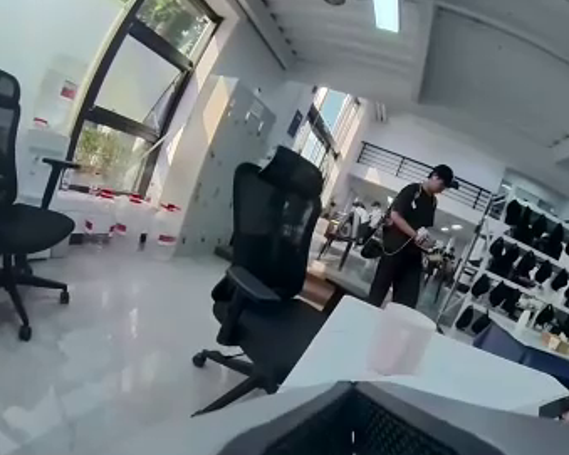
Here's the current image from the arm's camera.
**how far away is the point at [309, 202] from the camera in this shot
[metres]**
That's 1.285 m.

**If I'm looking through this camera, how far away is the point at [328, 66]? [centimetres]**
Its depth is about 331.7 cm.

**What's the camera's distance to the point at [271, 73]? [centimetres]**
It's roughly 334.0 cm from the lens.

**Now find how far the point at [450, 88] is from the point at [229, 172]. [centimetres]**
Close to 270.8 cm.

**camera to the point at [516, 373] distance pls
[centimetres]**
Close to 38.7 cm.

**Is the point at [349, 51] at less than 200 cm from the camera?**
no

